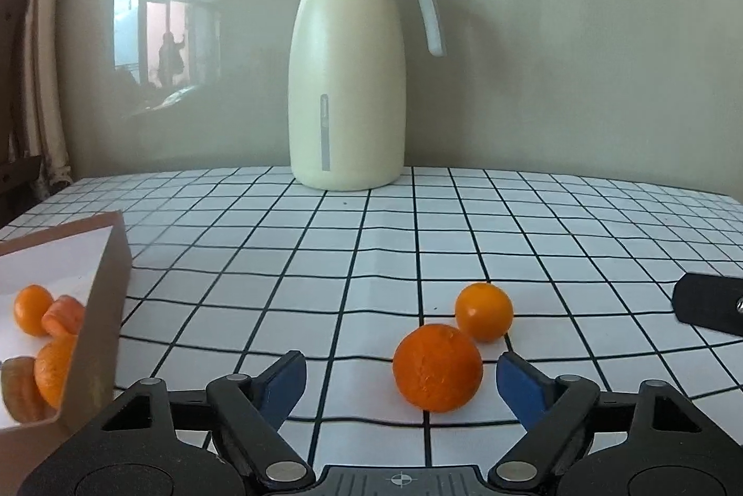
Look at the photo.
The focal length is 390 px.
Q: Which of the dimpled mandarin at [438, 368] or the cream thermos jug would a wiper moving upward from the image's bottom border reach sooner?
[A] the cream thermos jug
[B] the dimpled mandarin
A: B
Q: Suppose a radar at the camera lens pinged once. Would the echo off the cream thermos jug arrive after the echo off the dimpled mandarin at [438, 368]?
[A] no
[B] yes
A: B
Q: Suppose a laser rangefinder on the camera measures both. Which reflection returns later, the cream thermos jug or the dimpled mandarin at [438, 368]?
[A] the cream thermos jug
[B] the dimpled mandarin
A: A
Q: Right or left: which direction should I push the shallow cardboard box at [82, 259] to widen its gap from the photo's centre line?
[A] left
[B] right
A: A
